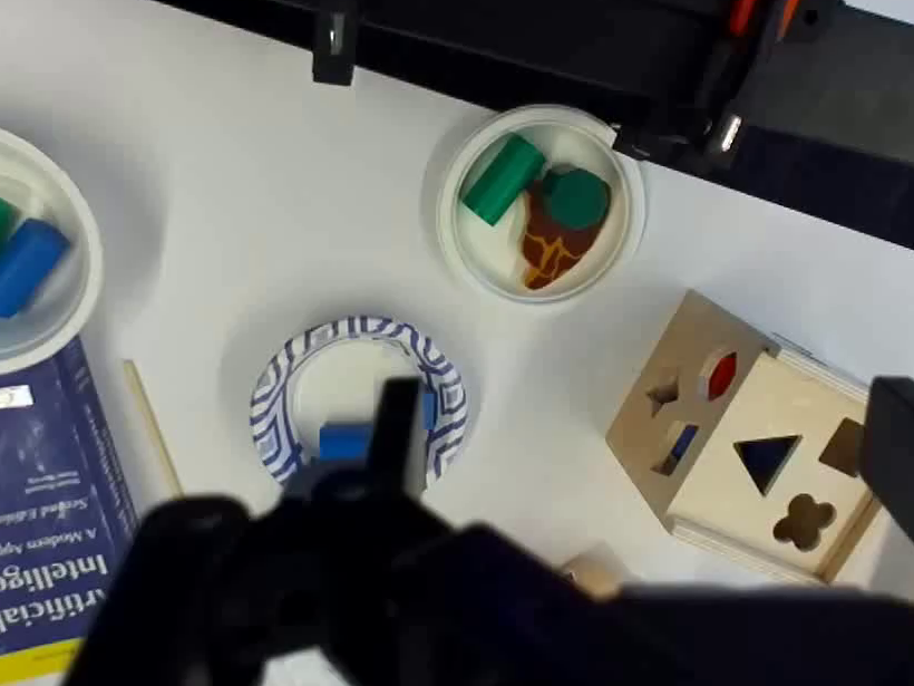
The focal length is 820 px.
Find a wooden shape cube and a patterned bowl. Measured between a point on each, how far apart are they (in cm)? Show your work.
Wooden shape cube: pixel (758, 457), depth ≈ 54.2 cm
Patterned bowl: pixel (268, 403), depth ≈ 57.7 cm
Gap in the image plane ≈ 33.6 cm
Depth gap = 57.7 - 54.2 = 3.5 cm
Straight-line distance = √(gap in the image plane² + depth gap²) = √(33.6² + 3.5²) = 33.8 cm
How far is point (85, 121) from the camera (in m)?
0.531
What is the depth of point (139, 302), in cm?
57.0
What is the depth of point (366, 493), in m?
0.114
